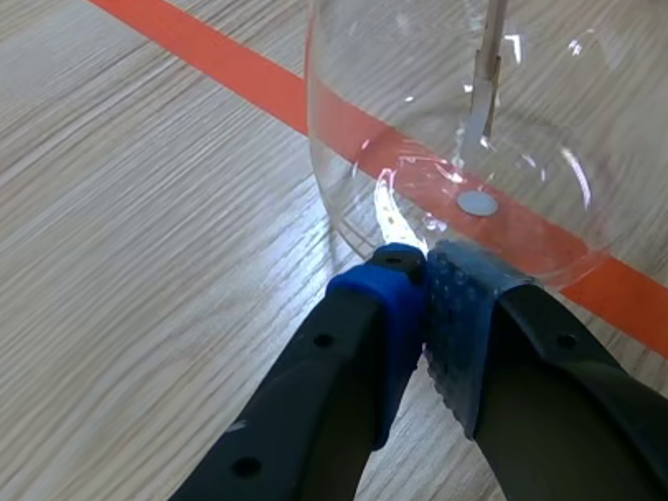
Query: From the camera, how far is the orange tape at pixel (174, 25) in meters?
Result: 0.260 meters
Query: How far off is the surface at (568, 211) from whoever took this picture in meters?
Result: 0.191 meters
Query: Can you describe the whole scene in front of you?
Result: Your black gripper fingers, with blue material on their tips, reach in from the bottom of the view toward a clear, shiny plastic object. A thin greyish stick-like item and a small pale disc are seen at the clear object. Beneath it all is a light wood-grain surface crossed diagonally by an orange-red stripe.
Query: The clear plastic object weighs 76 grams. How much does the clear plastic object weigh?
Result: The clear plastic object weighs 76 grams.
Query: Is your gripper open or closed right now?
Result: Closed, or nearly so.
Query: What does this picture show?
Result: A black gripper with blue-covered fingertips is at the edge of a clear, rounded plastic object resting on a wood-grain surface with an orange stripe.
